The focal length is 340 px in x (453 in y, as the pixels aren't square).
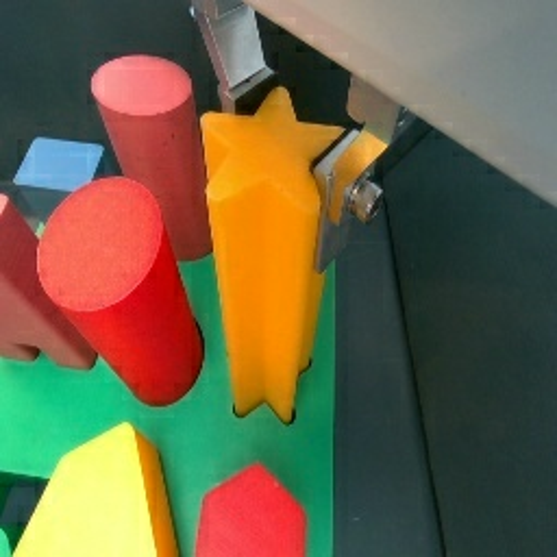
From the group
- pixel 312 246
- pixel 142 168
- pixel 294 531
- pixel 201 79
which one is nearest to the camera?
pixel 312 246

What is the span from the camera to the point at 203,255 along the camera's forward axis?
25.2 centimetres

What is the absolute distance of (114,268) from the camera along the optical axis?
0.444ft

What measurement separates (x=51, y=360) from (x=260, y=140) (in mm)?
178

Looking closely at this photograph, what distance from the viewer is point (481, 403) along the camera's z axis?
226mm

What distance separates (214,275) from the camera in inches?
9.76

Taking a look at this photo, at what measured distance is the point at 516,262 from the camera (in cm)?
23.1

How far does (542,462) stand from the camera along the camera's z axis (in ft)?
0.638

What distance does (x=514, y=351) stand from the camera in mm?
219

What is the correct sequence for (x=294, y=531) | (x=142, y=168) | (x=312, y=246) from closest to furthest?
(x=312, y=246) < (x=294, y=531) < (x=142, y=168)

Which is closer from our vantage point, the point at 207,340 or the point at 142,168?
the point at 142,168

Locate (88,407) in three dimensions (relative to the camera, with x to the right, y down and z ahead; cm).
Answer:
(-11.2, 5.9, 20.4)

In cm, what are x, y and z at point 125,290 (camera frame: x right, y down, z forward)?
(-5.7, 0.4, 13.2)

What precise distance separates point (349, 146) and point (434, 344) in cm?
19.7

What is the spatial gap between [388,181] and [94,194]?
0.275m

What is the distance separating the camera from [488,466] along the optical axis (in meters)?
0.214

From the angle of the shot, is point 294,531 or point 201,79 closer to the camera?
point 294,531

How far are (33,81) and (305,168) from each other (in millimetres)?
295

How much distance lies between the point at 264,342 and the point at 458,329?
16.4cm

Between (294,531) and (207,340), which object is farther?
(207,340)

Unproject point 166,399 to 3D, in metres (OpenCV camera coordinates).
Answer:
(-0.063, 0.054, 0.201)

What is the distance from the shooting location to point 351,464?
0.245 meters

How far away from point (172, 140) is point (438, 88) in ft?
0.497
